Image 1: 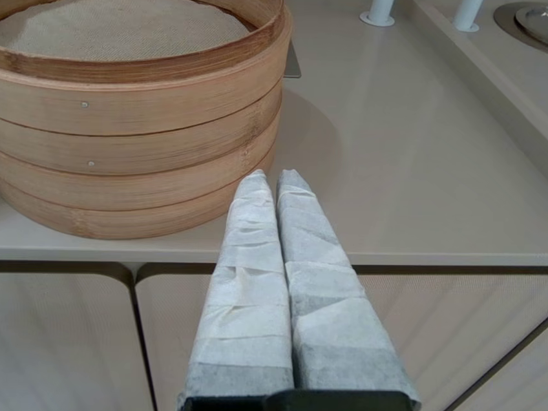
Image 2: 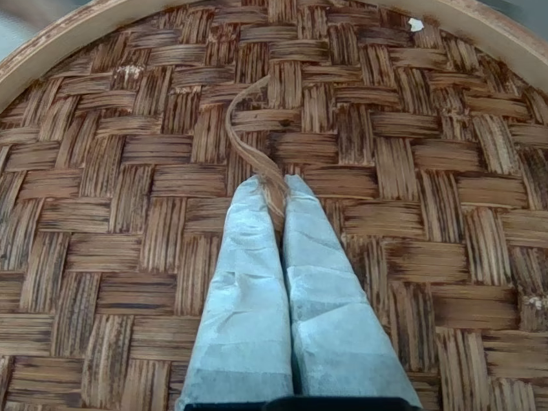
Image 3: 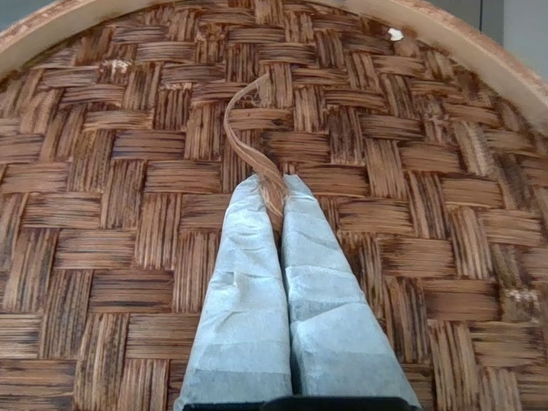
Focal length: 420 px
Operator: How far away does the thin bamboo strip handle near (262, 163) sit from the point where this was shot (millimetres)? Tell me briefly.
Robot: About 142 mm from the camera.
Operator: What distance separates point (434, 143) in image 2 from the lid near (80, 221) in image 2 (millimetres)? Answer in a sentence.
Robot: They're about 135 mm apart.
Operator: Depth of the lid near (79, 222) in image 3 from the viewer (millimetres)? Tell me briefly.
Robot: Roughly 131 mm.
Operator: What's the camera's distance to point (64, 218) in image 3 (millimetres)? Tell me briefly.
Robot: 131 mm, roughly.
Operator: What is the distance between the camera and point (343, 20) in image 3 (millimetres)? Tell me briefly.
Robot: Approximately 177 mm.
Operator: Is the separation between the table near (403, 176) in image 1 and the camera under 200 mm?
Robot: No
